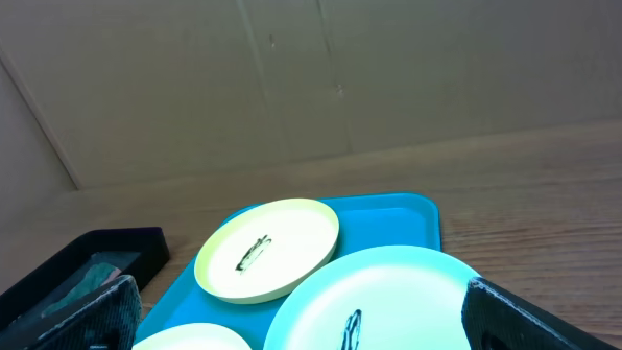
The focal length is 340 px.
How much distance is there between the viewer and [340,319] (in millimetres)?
302

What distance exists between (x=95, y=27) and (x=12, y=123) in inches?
14.93

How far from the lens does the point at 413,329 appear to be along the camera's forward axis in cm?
27.4

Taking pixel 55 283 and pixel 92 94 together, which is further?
pixel 92 94

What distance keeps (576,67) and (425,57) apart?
0.202 meters

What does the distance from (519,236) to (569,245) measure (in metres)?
0.040

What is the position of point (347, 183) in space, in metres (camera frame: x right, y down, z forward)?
(0.057, 0.013, 0.541)

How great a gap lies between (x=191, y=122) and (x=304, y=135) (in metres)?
0.258

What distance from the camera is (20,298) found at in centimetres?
45.1

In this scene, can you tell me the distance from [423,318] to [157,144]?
0.702 m

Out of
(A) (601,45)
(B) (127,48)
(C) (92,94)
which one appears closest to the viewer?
(A) (601,45)

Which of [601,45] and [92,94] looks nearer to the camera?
[601,45]

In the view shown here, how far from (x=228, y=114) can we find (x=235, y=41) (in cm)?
14.6

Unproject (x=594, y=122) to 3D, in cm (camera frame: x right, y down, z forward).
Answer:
(41.1, -7.6, 50.0)

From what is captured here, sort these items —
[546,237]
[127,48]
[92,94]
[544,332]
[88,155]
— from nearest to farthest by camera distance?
[544,332]
[546,237]
[127,48]
[92,94]
[88,155]

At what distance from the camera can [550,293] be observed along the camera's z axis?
0.924ft

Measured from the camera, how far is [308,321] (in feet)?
1.001

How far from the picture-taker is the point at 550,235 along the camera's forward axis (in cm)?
33.6

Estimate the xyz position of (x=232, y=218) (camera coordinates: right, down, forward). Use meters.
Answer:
(-0.122, 0.067, 0.520)

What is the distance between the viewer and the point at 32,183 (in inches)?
34.10

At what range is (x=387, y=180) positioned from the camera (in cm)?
51.7

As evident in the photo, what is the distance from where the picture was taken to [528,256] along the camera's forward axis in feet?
1.049
